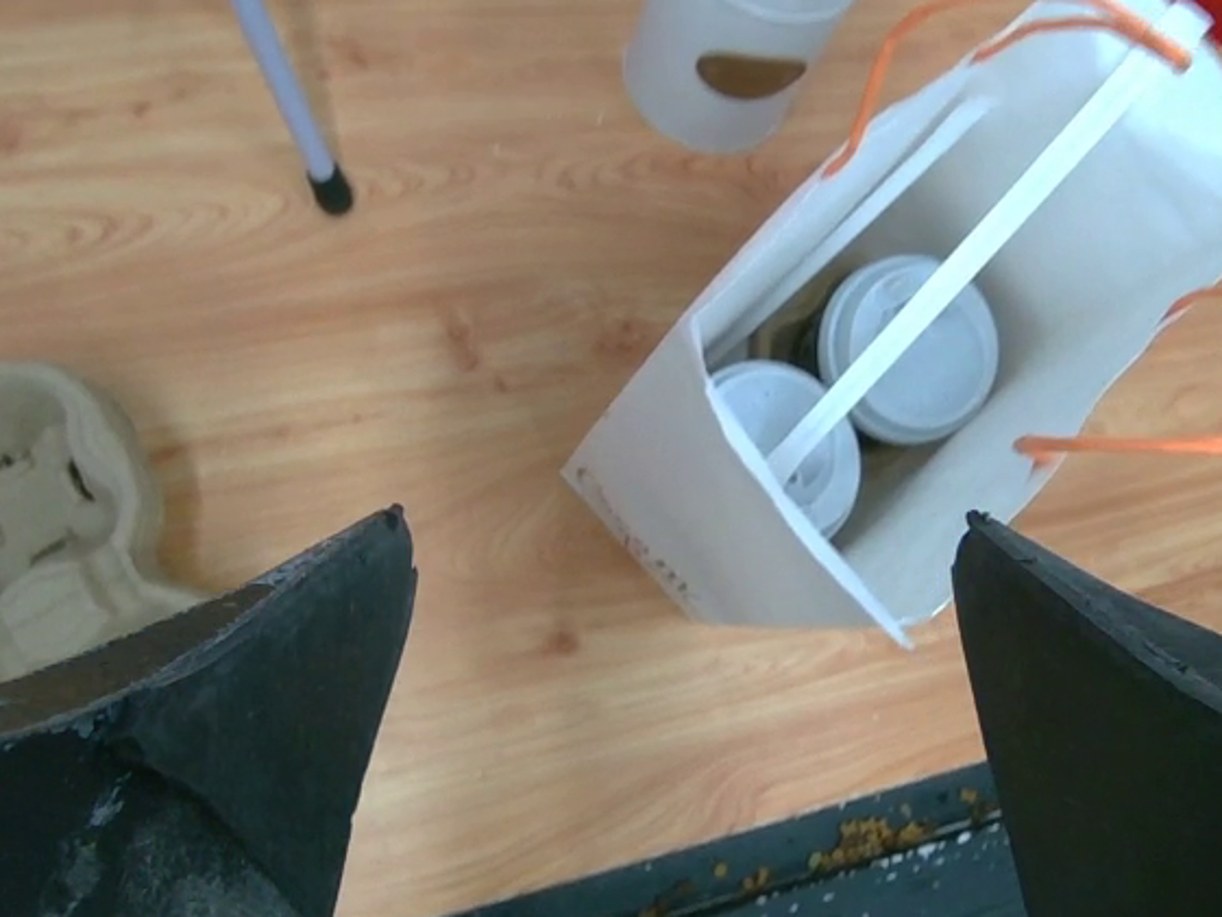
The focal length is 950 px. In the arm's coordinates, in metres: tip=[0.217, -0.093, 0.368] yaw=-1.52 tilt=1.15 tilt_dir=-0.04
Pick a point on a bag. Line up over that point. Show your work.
Bag: at (1153, 173)
Spot straight below the gripper: (538, 624)
Error right in the picture ~ 0.206 m
Error up in the picture ~ 0.161 m
Picture right, in the arm's axes = (cos(yaw), sin(yaw)) = (cos(-1.52), sin(-1.52)) = (0.051, -0.999)
Picture up, in the arm's axes = (-sin(yaw), cos(yaw)) = (0.999, 0.051)
Move = error right * picture right + error up * picture up = 0.206 * (0.051, -0.999) + 0.161 * (0.999, 0.051) = (0.171, -0.198) m
Target = tip + move = (0.217, -0.093) + (0.171, -0.198) = (0.388, -0.291) m
Length of the move = sqrt(0.171**2 + (-0.198)**2) = 0.262 m
Lined up already (within 0.02 m)? 0.262 >= 0.02, so no
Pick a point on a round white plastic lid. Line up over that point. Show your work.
Round white plastic lid: at (767, 390)
Spot straight below the gripper: (538, 624)
Error right in the picture ~ 0.087 m
Error up in the picture ~ 0.098 m
Picture right, in the arm's axes = (cos(yaw), sin(yaw)) = (cos(-1.52), sin(-1.52)) = (0.051, -0.999)
Picture up, in the arm's axes = (-sin(yaw), cos(yaw)) = (0.999, 0.051)
Move = error right * picture right + error up * picture up = 0.087 * (0.051, -0.999) + 0.098 * (0.999, 0.051) = (0.102, -0.082) m
Target = tip + move = (0.217, -0.093) + (0.102, -0.082) = (0.319, -0.175) m
Length of the move = sqrt(0.102**2 + (-0.082)**2) = 0.131 m
Lined up already (within 0.02 m)? 0.131 >= 0.02, so no
